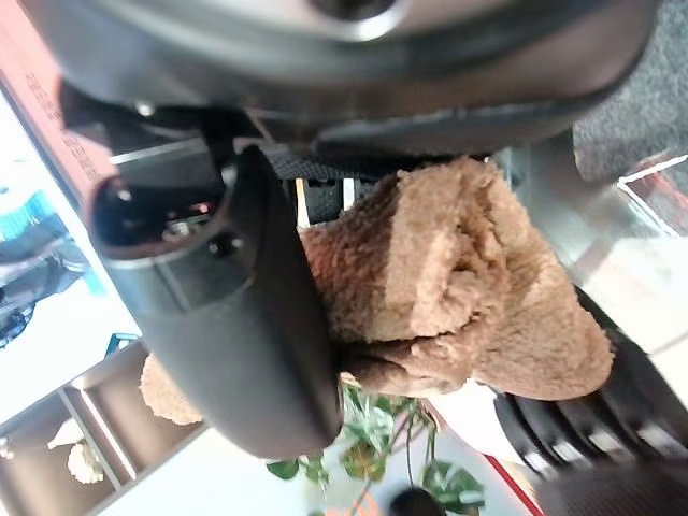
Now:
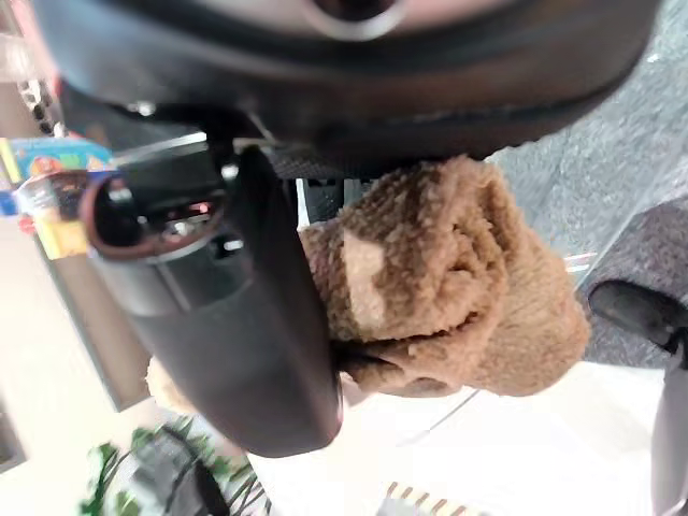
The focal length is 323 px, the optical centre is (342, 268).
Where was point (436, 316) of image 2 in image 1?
moved
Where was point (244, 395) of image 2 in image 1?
on the gripper
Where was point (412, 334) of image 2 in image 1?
moved
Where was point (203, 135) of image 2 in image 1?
moved
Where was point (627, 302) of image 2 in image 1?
out of view
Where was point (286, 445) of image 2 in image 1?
on the gripper
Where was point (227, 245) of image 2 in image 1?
moved
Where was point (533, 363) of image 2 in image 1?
moved
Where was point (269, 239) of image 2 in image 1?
on the gripper
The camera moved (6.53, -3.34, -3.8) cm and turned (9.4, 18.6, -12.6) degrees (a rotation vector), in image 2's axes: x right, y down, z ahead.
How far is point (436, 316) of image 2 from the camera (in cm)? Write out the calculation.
Same point in image 1: it moved, so can't triangulate
Depth ≈ 6.6 cm
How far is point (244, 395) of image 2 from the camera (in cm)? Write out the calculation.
Same point in image 1: it moves with the camera, so can't triangulate
Depth ≈ 7.0 cm
